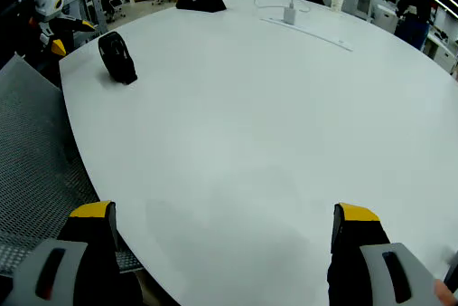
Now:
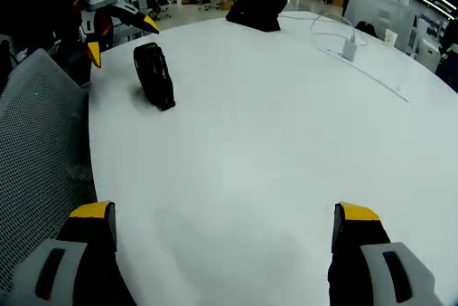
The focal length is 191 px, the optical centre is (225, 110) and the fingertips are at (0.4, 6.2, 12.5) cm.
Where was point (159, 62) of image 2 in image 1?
[120, 46]
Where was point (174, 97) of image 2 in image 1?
[135, 72]
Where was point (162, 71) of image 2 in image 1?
[123, 52]
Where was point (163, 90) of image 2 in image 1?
[126, 69]
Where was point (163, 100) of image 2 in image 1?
[126, 75]
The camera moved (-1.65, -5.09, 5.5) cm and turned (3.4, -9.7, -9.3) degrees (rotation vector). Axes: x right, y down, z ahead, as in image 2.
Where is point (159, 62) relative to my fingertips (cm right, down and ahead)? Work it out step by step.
In image 1: (120, 46)
Lens distortion: too large to triangulate
Depth by eye ≈ 28.0 cm
Right of the camera ≈ -10.2 cm
Down from the camera ≈ -7.4 cm
From the fingertips = (right, down, depth) - fingertips = (-10.2, -7.4, 28.0) - (0.4, 6.2, 12.5) = (-10.6, -13.6, 15.5) cm
Between the fingers? no
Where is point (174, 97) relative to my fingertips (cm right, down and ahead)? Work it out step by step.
In image 1: (135, 72)
Lens distortion: too large to triangulate
Depth by eye ≈ 29.3 cm
Right of the camera ≈ -8.0 cm
Down from the camera ≈ -2.0 cm
From the fingertips = (right, down, depth) - fingertips = (-8.0, -2.0, 29.3) - (0.4, 6.2, 12.5) = (-8.4, -8.2, 16.8) cm
Between the fingers? no
